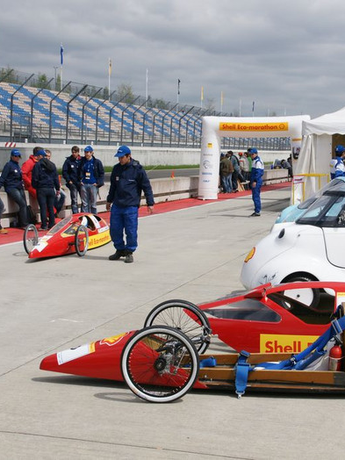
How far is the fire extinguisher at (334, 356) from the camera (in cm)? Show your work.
Endpoints: (335, 344), (335, 371)
Physical size ≈ 21.6 cm
Apparent size = 371 - 344 = 27 px
Focal length ≈ 650 px
Depth = focal length * physical size / apparent size = 650 * 21.6 / 27 = 520.0 cm
